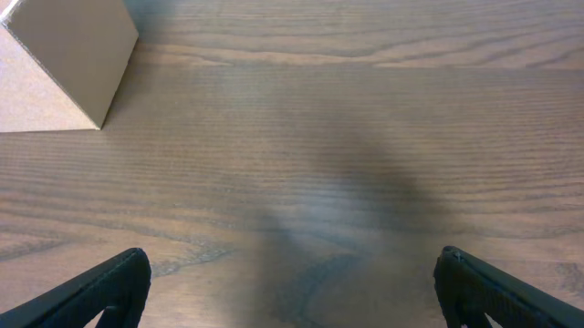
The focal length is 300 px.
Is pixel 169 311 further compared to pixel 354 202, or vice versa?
pixel 354 202

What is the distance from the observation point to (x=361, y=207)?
0.206 meters

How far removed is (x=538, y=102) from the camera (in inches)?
9.93

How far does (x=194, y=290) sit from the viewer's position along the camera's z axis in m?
0.180

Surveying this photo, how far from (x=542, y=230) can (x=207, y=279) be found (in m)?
0.219

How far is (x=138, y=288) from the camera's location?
0.090 meters

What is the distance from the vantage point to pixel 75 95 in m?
0.220

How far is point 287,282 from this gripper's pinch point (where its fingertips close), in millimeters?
94

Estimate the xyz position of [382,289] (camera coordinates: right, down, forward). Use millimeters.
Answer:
(56, 76, 177)

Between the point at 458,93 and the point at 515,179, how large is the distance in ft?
0.293

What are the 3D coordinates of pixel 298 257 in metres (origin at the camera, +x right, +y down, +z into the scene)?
(0.006, 0.060, 0.189)

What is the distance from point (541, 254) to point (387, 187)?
102mm

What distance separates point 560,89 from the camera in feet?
0.850

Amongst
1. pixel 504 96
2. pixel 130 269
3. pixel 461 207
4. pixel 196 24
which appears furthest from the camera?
pixel 196 24

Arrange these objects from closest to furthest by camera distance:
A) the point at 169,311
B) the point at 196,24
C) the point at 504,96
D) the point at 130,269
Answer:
the point at 130,269 < the point at 169,311 < the point at 504,96 < the point at 196,24

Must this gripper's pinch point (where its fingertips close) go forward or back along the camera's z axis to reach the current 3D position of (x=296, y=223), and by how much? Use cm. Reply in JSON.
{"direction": "forward", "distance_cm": 10.6}

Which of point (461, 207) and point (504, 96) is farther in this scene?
point (504, 96)

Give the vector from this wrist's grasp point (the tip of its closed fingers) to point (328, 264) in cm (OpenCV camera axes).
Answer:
(2.5, 2.9, 9.1)

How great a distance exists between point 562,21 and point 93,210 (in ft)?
1.563

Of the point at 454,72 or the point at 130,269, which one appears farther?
the point at 454,72

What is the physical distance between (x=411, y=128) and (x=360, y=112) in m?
0.043

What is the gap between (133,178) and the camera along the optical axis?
0.732 feet

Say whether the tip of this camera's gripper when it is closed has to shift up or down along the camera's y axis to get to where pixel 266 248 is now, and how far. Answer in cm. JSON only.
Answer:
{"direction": "down", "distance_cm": 2.1}

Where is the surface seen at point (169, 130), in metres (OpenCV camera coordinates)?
(-0.100, -0.027, 0.247)

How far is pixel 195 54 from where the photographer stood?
29.9 cm

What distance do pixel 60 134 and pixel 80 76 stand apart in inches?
2.27

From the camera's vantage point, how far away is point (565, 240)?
19.0 cm
